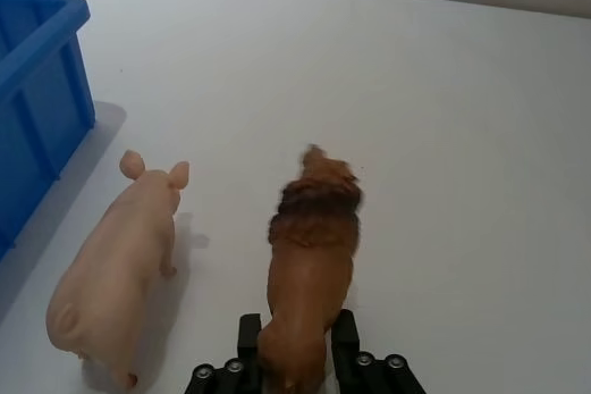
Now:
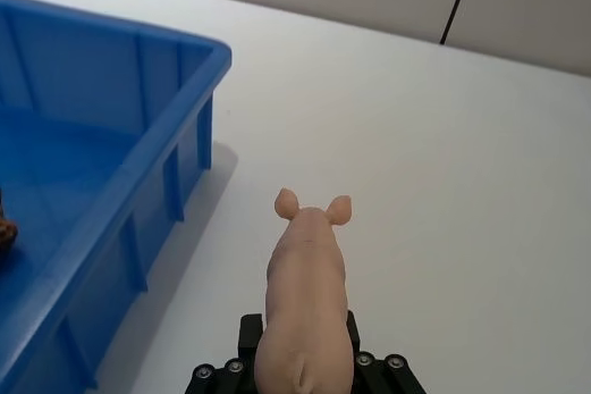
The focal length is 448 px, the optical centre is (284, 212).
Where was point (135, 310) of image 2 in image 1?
[4, 265]
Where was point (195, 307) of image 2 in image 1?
[66, 257]
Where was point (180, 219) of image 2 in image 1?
[56, 176]
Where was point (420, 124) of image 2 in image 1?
[321, 66]
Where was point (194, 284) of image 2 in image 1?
[67, 236]
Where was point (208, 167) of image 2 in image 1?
[91, 126]
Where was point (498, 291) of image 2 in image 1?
[379, 215]
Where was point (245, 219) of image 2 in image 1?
hidden
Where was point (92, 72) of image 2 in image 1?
out of view
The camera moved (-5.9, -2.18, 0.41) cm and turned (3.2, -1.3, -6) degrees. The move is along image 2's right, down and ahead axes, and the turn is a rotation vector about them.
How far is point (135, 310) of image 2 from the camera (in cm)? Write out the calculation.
Match in image 1: (4, 265)
Lens distortion: small
With the camera's turn undone = (4, 265) rotated by (-3.2, 1.3, 6) degrees = (11, 261)
Disparity in x = 11 − 135 = -124 px
Pixels from centre = 11 − 284 = -273 px
Depth = (focal length × move right − pixels from centre × move ahead) / disparity = (448 × (-5.9) − (-273) × 0.41) / (-124) = (-2643.2 − (-111.93)) / (-124) = -2531.27 / (-124) = 20.4 cm
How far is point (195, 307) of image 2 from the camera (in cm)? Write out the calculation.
Match in image 1: (66, 257)
Lens distortion: small
With the camera's turn undone = (66, 257) rotated by (-3.2, 1.3, 6) degrees = (72, 259)
Disparity in x = 72 − 195 = -123 px
Pixels from centre = 72 − 284 = -212 px
Depth = (focal length × move right − pixels from centre × move ahead) / disparity = (448 × (-5.9) − (-212) × 0.41) / (-123) = (-2643.2 − (-86.92)) / (-123) = -2556.28 / (-123) = 20.8 cm
